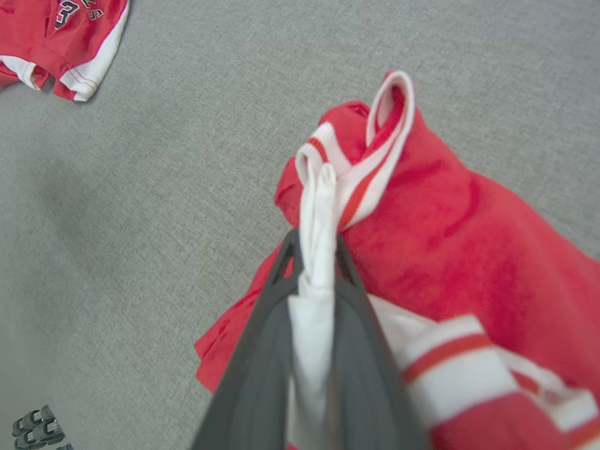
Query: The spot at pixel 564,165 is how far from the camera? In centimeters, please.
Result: I'd say 13.5 centimetres.
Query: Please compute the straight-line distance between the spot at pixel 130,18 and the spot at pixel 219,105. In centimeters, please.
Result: The distance is about 16.7 centimetres.
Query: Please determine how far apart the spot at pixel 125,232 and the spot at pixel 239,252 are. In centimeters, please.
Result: roughly 8.9 centimetres
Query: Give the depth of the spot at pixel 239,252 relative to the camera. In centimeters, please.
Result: It's 17.3 centimetres away.
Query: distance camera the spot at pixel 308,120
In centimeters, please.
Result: Looks like 18.4 centimetres.
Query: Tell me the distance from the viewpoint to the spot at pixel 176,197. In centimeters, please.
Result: Somewhere near 19.8 centimetres.
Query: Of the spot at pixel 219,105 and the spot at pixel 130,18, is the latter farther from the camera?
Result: Yes.
